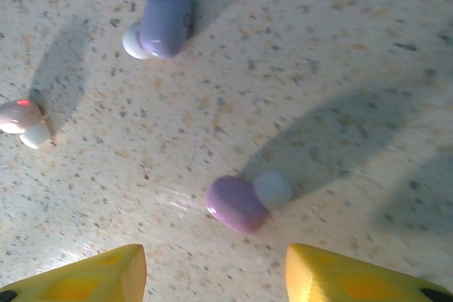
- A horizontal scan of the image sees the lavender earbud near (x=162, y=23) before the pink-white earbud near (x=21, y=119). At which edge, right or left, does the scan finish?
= left
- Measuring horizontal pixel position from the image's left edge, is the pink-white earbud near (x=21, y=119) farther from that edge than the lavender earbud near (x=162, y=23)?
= no
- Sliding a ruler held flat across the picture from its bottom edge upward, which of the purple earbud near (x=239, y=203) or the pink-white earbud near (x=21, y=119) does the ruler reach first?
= the purple earbud
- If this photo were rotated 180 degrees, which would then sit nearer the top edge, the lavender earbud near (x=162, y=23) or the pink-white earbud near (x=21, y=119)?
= the pink-white earbud
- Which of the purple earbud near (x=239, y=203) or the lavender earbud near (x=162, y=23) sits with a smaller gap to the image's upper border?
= the lavender earbud
